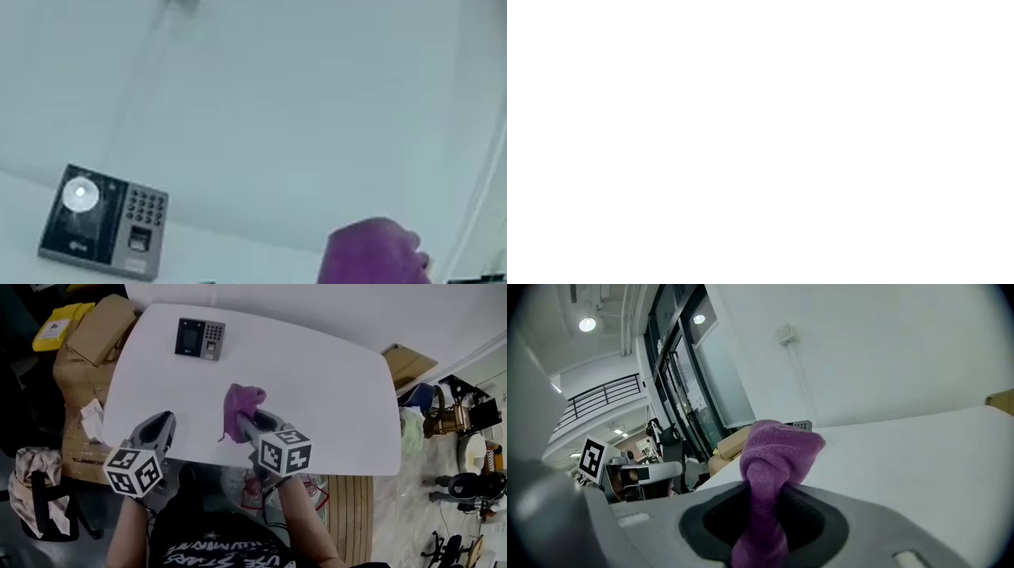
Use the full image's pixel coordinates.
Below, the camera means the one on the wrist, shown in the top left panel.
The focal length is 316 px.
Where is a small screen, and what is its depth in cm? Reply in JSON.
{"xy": [104, 221], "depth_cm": 40.2}
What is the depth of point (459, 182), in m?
1.450
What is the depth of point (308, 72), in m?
0.823
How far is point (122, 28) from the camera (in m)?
0.608
